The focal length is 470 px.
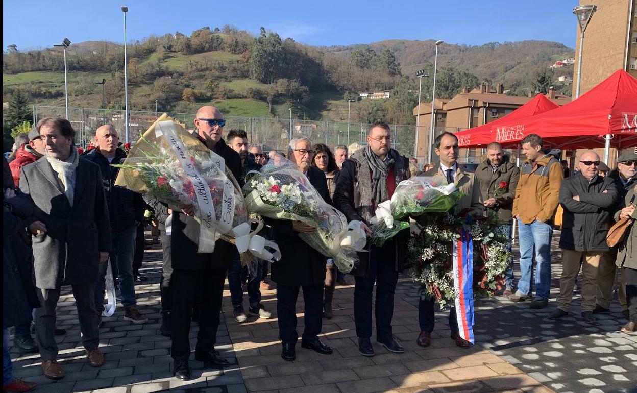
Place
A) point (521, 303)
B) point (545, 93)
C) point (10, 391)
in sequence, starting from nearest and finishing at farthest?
1. point (10, 391)
2. point (521, 303)
3. point (545, 93)

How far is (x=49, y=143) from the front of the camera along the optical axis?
11.6ft

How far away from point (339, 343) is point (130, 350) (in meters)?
1.89

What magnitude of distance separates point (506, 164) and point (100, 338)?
540 cm

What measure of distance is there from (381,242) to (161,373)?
2.06 m

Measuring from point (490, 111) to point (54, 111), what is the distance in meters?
47.4

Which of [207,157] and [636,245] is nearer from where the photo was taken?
[207,157]

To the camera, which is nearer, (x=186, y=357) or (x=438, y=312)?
(x=186, y=357)

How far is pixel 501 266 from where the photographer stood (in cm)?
421

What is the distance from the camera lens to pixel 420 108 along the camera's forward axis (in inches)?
2511

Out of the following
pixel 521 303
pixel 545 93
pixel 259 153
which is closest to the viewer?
pixel 521 303

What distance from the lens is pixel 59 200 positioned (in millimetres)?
3582

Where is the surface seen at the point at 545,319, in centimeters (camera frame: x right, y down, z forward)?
(255, 138, 529)

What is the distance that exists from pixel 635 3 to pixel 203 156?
42.0m

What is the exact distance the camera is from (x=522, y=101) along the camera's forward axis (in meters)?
60.4

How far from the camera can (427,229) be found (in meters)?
4.18

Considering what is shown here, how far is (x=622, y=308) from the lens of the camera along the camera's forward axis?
555 cm

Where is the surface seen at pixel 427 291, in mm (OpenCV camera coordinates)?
(992, 862, 4289)

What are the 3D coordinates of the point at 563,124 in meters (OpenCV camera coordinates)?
(3.67, -1.08, 7.06)

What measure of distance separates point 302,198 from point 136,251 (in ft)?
13.2

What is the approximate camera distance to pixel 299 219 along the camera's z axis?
3719 millimetres

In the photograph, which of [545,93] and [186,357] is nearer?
[186,357]

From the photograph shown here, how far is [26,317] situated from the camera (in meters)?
3.04
